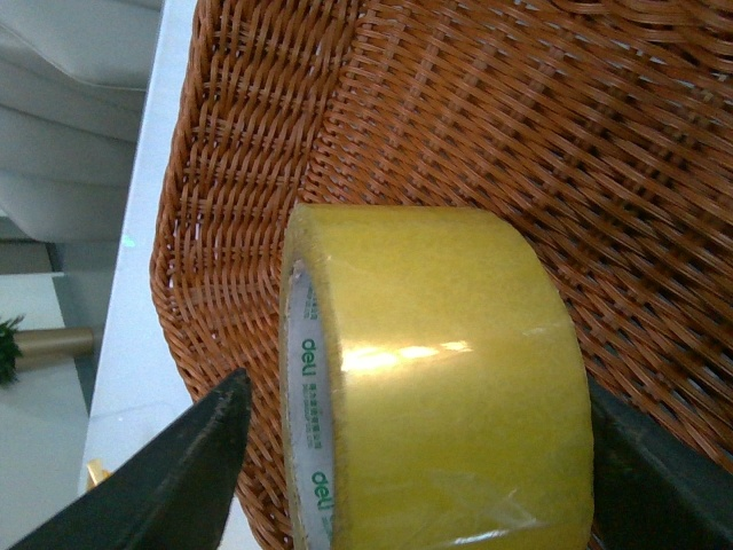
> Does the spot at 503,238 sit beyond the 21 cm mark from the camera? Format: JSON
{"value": false}
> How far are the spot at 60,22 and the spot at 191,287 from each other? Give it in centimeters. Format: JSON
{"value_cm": 57.9}
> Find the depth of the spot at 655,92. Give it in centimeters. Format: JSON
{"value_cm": 12.0}
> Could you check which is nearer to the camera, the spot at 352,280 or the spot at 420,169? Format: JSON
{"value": "spot at 352,280"}
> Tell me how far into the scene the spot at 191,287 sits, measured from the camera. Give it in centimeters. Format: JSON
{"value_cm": 25.0}
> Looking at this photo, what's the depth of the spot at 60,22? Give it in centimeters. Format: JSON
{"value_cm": 59.8}
